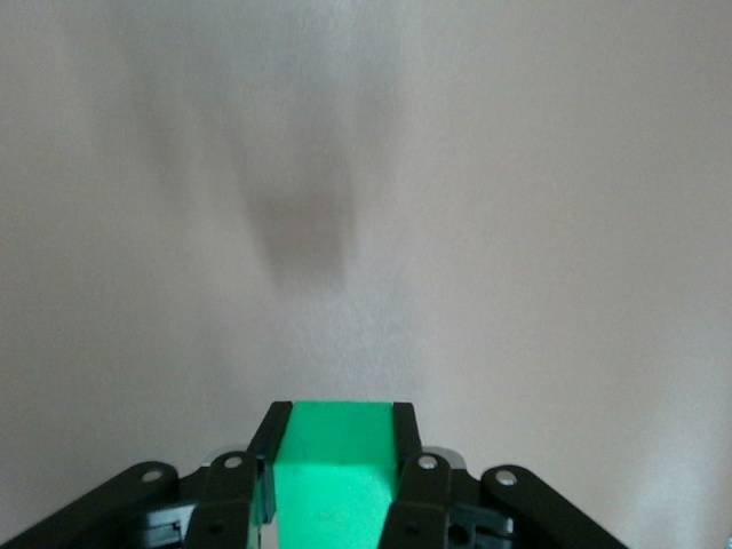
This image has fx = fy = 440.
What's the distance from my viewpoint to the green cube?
11.9 cm

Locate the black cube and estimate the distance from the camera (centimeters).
I can't tell, because I don't see any black cube.

